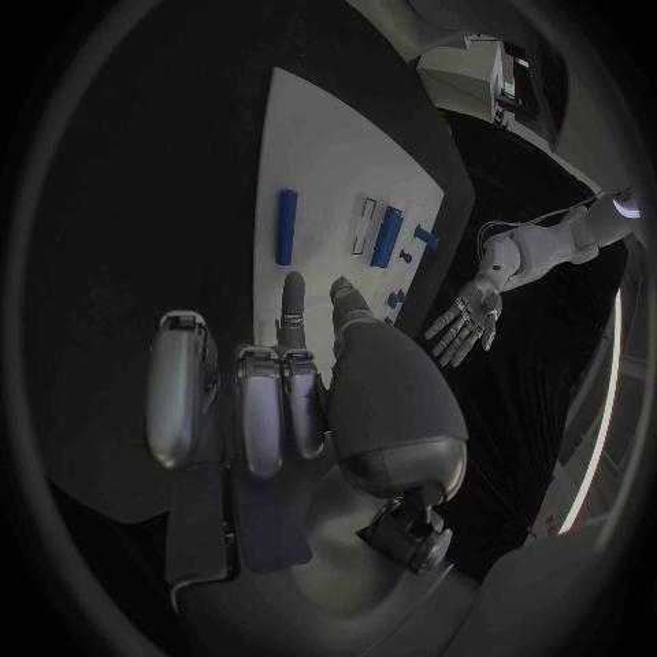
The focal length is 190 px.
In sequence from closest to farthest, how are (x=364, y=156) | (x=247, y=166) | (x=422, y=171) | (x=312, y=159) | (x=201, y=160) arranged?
(x=201, y=160), (x=247, y=166), (x=312, y=159), (x=364, y=156), (x=422, y=171)

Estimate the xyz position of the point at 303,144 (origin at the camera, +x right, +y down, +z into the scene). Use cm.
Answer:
(-1.7, -11.9, 12.0)

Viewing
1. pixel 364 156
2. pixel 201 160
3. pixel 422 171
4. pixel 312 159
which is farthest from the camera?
pixel 422 171

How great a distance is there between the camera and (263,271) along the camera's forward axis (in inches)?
6.22

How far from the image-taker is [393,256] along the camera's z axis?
0.29 m

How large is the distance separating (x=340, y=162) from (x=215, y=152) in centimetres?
11.2

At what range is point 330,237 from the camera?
19.0 cm

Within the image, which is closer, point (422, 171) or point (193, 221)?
point (193, 221)

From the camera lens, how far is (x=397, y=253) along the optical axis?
294 millimetres

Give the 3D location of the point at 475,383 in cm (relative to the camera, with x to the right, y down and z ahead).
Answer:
(83.6, 24.6, 79.6)

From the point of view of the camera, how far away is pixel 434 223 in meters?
0.36

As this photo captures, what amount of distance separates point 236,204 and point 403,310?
0.46m

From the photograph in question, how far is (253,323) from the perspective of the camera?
0.18 metres

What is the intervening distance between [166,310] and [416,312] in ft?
2.17

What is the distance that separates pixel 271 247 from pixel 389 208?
148mm

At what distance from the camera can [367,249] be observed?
22.4 centimetres

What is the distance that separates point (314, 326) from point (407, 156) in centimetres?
23.2

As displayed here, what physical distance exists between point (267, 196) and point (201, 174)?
2.05 inches

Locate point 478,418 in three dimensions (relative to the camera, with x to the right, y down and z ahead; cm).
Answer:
(83.6, 39.1, 74.5)

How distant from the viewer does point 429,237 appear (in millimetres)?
274

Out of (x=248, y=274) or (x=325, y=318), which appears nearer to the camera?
(x=248, y=274)

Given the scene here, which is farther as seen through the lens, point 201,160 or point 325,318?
point 325,318

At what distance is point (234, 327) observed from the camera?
0.565ft
